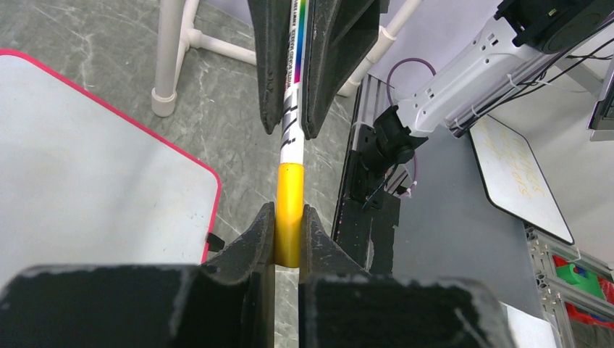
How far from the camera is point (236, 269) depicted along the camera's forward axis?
0.074 meters

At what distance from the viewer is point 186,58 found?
0.598 meters

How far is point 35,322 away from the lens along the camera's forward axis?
0.099 feet

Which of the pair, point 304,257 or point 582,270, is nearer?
point 304,257

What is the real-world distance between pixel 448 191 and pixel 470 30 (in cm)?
36.1

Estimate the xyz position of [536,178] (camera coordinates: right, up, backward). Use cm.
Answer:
(67.7, -0.8, -91.1)

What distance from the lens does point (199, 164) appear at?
44.6cm

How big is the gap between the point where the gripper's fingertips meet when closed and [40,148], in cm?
28.5

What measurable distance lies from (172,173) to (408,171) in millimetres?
490

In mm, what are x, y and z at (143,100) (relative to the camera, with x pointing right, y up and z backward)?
(-270, 125, -516)

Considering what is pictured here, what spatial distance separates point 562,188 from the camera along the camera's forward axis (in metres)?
1.200

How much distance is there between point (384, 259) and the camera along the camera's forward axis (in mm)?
553

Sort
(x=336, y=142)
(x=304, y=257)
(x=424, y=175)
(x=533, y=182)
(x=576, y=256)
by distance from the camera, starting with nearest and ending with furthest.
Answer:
(x=304, y=257), (x=336, y=142), (x=424, y=175), (x=576, y=256), (x=533, y=182)

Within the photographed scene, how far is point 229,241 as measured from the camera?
46.2cm

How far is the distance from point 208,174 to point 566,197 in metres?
1.406

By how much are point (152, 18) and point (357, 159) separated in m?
0.493

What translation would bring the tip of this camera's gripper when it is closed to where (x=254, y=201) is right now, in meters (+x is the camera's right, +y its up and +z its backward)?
(-0.078, -0.025, -0.360)

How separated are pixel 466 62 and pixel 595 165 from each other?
1.067 m

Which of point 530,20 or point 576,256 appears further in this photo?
point 576,256

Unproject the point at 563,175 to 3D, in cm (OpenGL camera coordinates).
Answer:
(96.8, 0.1, -116.2)

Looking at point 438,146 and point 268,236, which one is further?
point 438,146

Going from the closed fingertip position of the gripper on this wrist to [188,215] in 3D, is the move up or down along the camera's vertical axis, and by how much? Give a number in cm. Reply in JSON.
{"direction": "down", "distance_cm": 3.4}

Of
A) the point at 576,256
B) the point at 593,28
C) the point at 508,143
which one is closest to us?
the point at 593,28

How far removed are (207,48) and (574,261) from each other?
1.003 m

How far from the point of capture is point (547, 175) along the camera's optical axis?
1.169 metres

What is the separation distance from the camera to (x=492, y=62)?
407 mm

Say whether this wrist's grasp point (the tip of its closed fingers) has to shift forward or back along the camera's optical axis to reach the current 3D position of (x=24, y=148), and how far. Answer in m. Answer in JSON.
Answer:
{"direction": "forward", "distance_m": 0.132}
